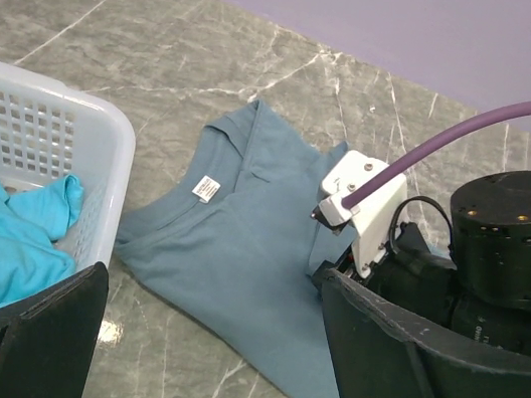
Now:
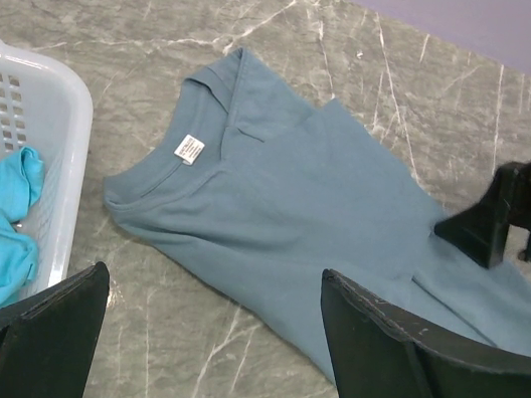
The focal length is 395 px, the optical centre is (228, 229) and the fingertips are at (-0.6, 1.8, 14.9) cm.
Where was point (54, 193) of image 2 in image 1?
[95, 215]
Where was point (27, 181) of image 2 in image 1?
[68, 205]
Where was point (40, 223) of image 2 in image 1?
[78, 243]
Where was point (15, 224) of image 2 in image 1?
[54, 243]
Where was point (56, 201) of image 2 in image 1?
[98, 221]
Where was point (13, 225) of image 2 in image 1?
[53, 243]
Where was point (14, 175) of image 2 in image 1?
[57, 199]
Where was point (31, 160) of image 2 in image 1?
[74, 186]
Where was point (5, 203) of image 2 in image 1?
[47, 223]
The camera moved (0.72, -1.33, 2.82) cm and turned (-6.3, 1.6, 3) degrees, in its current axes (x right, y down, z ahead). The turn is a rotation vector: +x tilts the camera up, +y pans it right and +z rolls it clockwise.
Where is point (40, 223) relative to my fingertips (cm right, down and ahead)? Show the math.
In image 1: (78, 243)
Lens distortion: small
With the camera's turn undone = (78, 243) rotated by (6.3, -1.6, -3) degrees = (65, 208)
Parallax in x = 65 - 40 = 25 px
Pixels from centre = 65 - 228 = -163 px
Depth = (focal length · move right - pixels from centre · move ahead) / parallax = (395 · 0.72 - (-163) · 2.82) / 25 = (284.4 - (-459.66)) / 25 = 744.06 / 25 = 29.8 cm
Right of the camera = (x - centre x) · depth / focal length = (40 - 228) · 29.8 / 395 = -14.2 cm
Down from the camera = (y - centre y) · depth / focal length = (223 - 229) · 29.8 / 395 = -0.5 cm
Offset = (right, down, depth) - fingertips = (-14.2, -0.5, 29.8) - (-0.6, 1.8, 14.9) = (-13.6, -2.3, 14.9) cm
Between the fingers? no
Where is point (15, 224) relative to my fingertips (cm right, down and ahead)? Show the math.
In image 1: (54, 243)
Lens distortion: small, but the shift is too small to rely on once the turn is undone
Depth by eye ≈ 31.4 cm
Right of the camera ≈ -17.1 cm
Down from the camera ≈ -0.4 cm
Offset = (right, down, depth) - fingertips = (-17.1, -0.4, 31.4) - (-0.6, 1.8, 14.9) = (-16.5, -2.2, 16.5) cm
Between the fingers? no
